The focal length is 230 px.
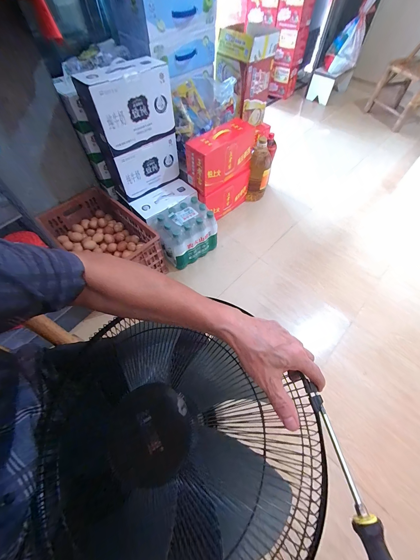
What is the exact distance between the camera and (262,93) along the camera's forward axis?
3.825ft

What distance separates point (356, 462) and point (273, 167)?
1.54 m

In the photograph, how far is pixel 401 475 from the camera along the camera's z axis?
71.4 centimetres

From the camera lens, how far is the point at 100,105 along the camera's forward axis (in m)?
0.75

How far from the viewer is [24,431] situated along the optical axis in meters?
0.32

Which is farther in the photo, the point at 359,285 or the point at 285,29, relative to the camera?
the point at 285,29

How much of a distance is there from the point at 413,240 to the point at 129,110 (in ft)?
5.02

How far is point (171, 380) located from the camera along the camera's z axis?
1.173 ft

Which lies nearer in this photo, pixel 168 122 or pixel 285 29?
pixel 168 122

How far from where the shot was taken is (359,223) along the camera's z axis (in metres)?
1.30

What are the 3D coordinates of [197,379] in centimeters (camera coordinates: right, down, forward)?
(-2.0, 15.4, 35.2)

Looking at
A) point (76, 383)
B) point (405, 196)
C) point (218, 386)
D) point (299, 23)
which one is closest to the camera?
point (218, 386)

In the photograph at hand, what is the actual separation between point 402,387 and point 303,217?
88.4 centimetres

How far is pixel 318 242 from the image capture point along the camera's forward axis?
1.19 metres

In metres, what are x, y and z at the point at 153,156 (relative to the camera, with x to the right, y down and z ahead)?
(-0.246, -0.539, 0.998)

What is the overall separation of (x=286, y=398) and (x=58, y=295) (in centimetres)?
28.6

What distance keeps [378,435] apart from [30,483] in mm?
976

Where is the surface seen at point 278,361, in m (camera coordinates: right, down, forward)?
(0.083, 0.097, 0.273)

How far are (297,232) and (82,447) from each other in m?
1.22

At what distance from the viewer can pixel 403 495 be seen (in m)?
0.69

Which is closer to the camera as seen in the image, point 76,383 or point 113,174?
point 76,383

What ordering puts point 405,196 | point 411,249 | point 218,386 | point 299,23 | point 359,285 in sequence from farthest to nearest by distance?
point 299,23
point 405,196
point 411,249
point 359,285
point 218,386

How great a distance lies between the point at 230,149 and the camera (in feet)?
3.42
